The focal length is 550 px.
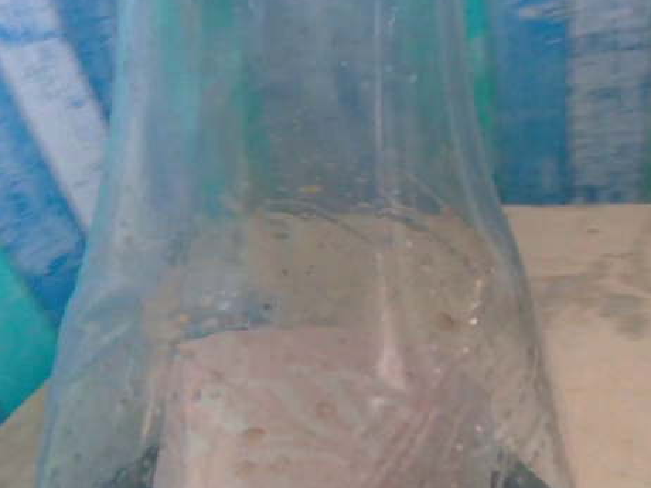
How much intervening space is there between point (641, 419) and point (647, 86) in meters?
0.384

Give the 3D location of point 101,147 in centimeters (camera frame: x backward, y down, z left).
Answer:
(-65.8, -11.4, 26.6)

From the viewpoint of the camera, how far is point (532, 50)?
62.0 centimetres

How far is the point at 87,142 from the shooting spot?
2.098 feet

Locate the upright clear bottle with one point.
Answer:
(316,362)

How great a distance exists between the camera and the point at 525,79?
2.098 feet

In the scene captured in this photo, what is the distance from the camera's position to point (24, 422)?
1.671ft

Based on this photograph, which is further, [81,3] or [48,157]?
[81,3]

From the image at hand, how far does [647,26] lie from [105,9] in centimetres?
59.7

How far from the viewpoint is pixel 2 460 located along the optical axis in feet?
1.549

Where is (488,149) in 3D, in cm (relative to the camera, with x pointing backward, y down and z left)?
(-70.1, -11.8, -20.4)

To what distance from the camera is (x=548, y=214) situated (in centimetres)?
62.6

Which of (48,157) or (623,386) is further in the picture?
(48,157)

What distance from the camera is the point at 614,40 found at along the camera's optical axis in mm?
585

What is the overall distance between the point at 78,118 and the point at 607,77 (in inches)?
23.09

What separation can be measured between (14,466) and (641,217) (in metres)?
0.652

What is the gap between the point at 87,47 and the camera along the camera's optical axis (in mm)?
642

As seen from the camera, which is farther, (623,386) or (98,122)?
(98,122)
